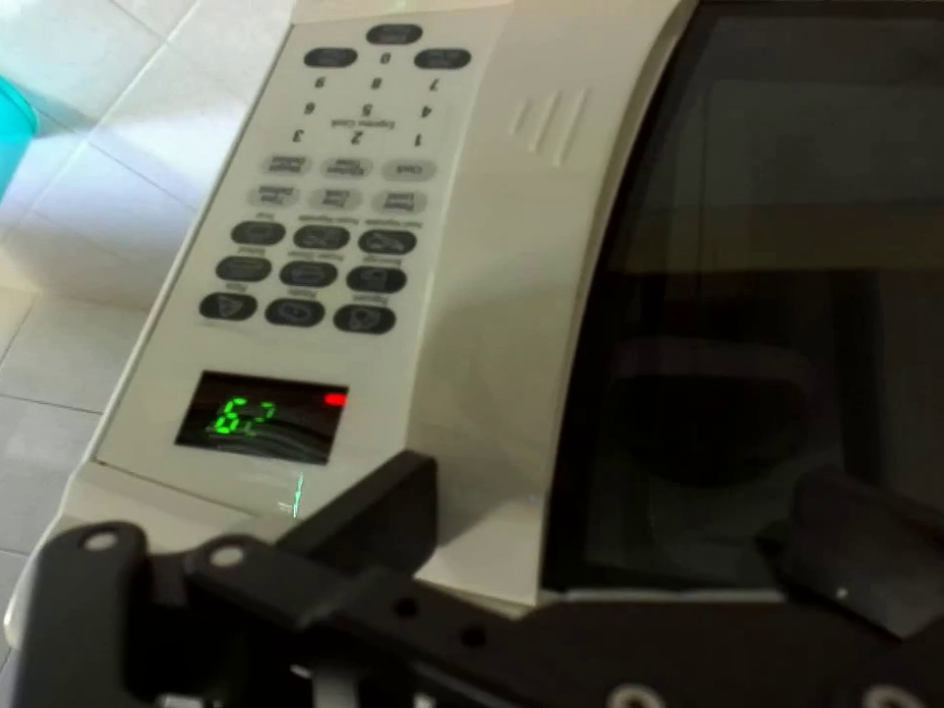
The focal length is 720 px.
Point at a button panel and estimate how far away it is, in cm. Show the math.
Location: (326, 235)
Opposite edges: (294, 236), (350, 236)
Span in the image = 350 - 294 = 56 px
Real span ≈ 1.5 cm
Distance = focal length * real span / span in the image = 720 * 1.5 / 56 = 19.3 cm
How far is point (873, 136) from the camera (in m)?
0.198
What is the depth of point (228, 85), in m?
0.353
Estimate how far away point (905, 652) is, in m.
0.076
